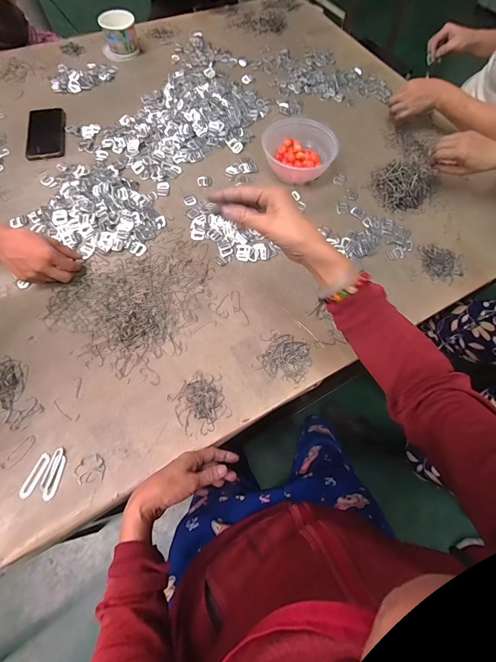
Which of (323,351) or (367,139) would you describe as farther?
(367,139)

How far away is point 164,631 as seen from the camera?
1.274 ft

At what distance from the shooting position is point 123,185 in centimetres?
69.2

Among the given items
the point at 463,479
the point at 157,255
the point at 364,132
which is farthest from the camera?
the point at 364,132

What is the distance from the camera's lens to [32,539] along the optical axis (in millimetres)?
478

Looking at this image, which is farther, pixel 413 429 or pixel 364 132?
pixel 364 132

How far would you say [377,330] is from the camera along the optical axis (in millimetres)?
376

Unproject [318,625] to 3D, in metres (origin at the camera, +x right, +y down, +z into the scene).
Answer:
(0.035, 0.142, 0.182)

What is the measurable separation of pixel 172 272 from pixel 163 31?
2.982 ft

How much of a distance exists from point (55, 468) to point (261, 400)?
310mm

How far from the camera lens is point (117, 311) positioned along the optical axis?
23.43 inches

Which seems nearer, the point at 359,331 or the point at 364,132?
the point at 359,331

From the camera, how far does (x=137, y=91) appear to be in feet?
2.756

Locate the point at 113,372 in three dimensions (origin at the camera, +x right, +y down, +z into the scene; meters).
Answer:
(-0.219, 0.060, 0.561)

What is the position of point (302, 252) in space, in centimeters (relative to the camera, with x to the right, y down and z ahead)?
(6.1, -9.1, 36.2)

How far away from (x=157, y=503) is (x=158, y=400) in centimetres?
15.0

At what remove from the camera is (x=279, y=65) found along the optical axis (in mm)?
903

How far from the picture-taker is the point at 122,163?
73.6 cm

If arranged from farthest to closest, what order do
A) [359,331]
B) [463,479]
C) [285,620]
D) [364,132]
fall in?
[364,132] > [359,331] > [463,479] > [285,620]

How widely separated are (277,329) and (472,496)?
35.6 cm

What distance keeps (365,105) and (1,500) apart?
1124 millimetres

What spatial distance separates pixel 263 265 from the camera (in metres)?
0.639

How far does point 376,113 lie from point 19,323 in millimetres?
960
